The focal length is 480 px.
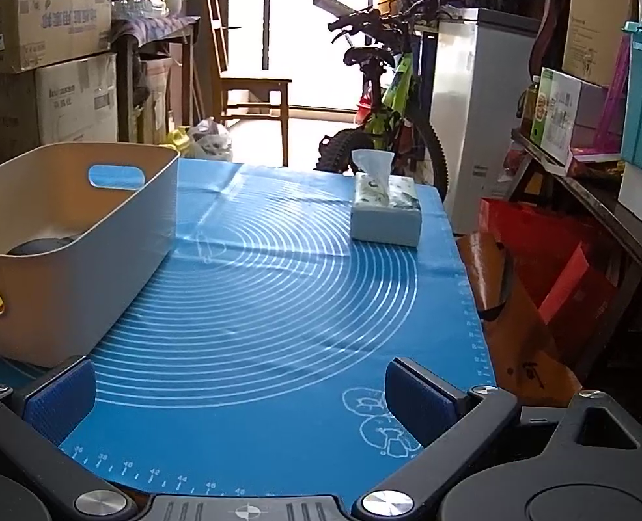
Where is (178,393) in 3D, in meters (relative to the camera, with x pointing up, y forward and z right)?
(-0.107, 0.366, -0.111)

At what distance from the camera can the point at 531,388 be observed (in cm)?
78.5

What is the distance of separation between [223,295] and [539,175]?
3.964 ft

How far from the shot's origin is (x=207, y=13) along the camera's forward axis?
200.4cm

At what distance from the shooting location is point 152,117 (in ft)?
6.035

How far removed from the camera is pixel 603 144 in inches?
37.92

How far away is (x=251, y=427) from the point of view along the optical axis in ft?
1.135

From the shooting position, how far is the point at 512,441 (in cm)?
8.7

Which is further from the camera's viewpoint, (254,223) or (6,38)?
(6,38)

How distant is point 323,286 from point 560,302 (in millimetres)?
672

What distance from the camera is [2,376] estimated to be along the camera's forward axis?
1.129 ft

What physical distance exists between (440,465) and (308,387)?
33.0 cm

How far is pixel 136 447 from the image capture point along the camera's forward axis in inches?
12.22

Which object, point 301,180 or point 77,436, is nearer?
point 77,436

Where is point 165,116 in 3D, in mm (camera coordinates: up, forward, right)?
(627, 1962, -658)

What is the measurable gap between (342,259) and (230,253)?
0.448 feet

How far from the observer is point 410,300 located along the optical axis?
52.3 centimetres

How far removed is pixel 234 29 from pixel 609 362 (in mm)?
2742

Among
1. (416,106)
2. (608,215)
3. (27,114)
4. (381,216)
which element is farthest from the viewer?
(416,106)

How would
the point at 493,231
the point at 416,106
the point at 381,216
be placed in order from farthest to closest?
the point at 416,106 → the point at 493,231 → the point at 381,216

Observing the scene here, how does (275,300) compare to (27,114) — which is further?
(27,114)

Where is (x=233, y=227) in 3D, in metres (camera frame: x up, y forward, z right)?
(0.045, 0.650, -0.118)

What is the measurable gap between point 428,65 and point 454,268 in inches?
70.73
